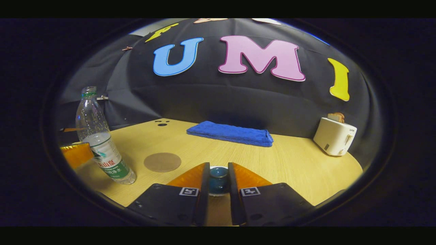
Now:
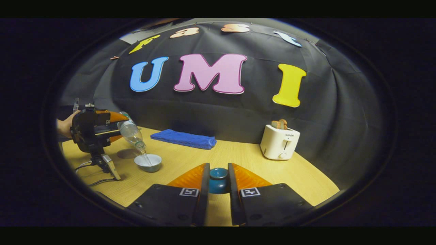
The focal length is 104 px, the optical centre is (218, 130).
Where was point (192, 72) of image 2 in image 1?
[241, 53]
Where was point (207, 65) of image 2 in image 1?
[259, 47]
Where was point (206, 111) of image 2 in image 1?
[262, 100]
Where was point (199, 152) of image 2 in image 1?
[260, 151]
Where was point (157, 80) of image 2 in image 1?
[192, 60]
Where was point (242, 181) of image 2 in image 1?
on the gripper
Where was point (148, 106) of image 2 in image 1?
[178, 92]
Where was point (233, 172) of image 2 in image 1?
on the gripper
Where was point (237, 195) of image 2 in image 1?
on the gripper
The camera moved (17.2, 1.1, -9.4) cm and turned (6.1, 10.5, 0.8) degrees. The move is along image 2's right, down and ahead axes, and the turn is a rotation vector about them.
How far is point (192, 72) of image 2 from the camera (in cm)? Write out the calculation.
Match in image 1: (241, 53)
Lens distortion: too large to triangulate
Depth: about 45.2 cm
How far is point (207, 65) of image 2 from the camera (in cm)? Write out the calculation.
Match in image 1: (259, 47)
Lens distortion: too large to triangulate
Depth: about 42.8 cm
